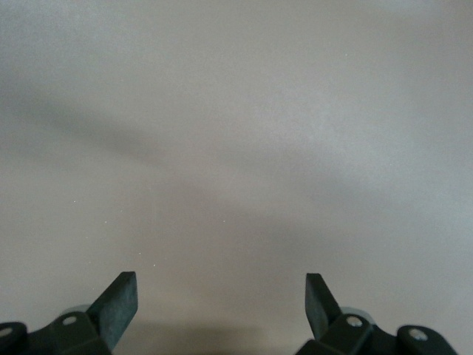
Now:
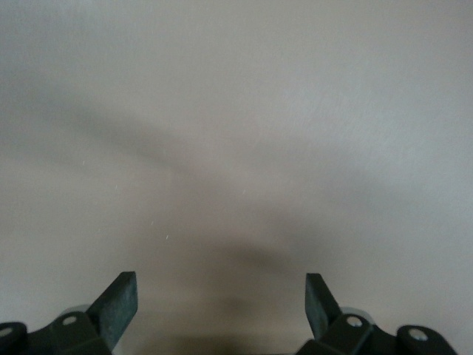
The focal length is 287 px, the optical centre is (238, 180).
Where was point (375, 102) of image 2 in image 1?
[336, 141]
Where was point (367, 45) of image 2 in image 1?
[326, 94]
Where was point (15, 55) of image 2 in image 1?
[12, 111]
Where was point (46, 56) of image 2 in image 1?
[40, 110]
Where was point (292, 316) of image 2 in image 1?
[271, 333]
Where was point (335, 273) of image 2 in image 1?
hidden
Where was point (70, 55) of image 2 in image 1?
[62, 109]
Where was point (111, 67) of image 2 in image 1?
[100, 118]
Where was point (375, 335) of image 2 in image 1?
on the gripper
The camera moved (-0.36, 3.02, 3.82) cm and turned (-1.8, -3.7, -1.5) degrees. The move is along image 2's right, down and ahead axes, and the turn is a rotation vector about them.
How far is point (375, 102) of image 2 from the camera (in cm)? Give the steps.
Same point in image 1: (336, 141)
Lens distortion: small
With the camera's turn undone = (336, 141) rotated by (1.8, 3.7, 1.5) degrees = (359, 134)
Parallax in y = 134 - 102 = 32 px
Pixels from centre = 134 - 180 = -46 px
Depth = (focal length · move down - pixels from centre · move ahead) / parallax = (287 · 3.02 - (-46) · 3.82) / 32 = (866.74 - (-175.72)) / 32 = 1042.46 / 32 = 32.6 cm
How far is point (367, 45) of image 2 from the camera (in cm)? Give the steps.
Same point in image 1: (326, 94)
Lens distortion: small
With the camera's turn undone = (326, 94) rotated by (1.8, 3.7, 1.5) degrees = (350, 85)
Parallax in y = 85 - 45 = 40 px
Pixels from centre = 85 - 180 = -95 px
Depth = (focal length · move down - pixels from centre · move ahead) / parallax = (287 · 3.02 - (-95) · 3.82) / 40 = (866.74 - (-362.9)) / 40 = 1229.64 / 40 = 30.7 cm
